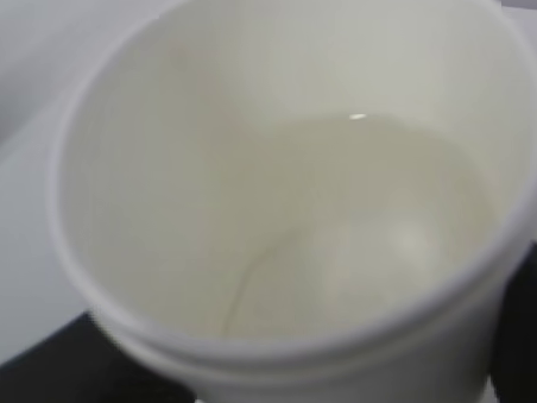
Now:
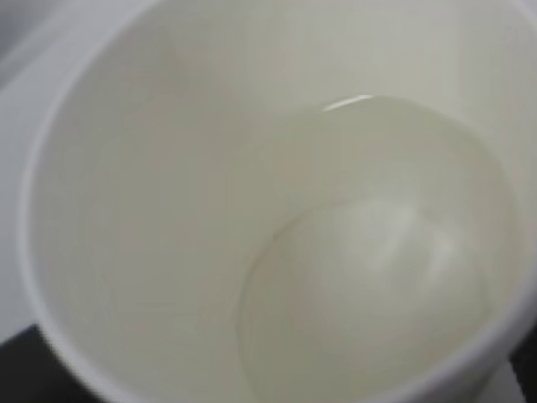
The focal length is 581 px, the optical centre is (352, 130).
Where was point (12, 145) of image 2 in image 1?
out of view
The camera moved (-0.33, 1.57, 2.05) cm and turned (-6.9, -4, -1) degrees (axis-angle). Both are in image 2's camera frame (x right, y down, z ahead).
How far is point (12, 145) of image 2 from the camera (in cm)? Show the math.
Same point in image 1: out of view, so can't triangulate
Estimated depth ≈ 22.5 cm
